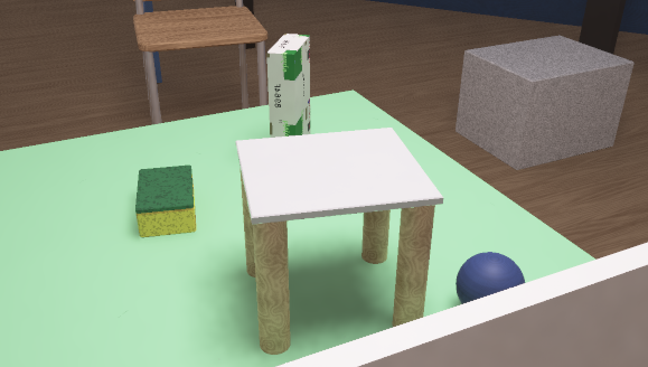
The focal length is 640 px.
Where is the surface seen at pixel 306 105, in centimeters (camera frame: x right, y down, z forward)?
(-2.6, -11.2, 92.0)

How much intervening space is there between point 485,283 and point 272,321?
0.667ft

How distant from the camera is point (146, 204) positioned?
0.75 meters

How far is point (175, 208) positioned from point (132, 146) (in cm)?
27.5

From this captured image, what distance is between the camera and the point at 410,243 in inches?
22.39

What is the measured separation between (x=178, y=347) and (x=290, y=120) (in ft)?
1.21

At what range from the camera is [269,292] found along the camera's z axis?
0.56m

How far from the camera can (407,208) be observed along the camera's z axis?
1.819 feet

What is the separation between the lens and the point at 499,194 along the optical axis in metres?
0.86

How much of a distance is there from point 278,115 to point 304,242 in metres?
0.20

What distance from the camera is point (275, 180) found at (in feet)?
1.87

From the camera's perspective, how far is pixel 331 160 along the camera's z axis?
606 mm

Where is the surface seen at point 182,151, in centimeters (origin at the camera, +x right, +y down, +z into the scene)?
(-21.5, -4.9, 96.7)

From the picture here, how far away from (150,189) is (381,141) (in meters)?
0.31

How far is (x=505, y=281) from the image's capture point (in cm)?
60.4

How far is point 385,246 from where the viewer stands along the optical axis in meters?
0.71

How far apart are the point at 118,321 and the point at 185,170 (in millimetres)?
249

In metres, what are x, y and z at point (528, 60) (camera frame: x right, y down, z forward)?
(0.735, -0.440, 2.305)
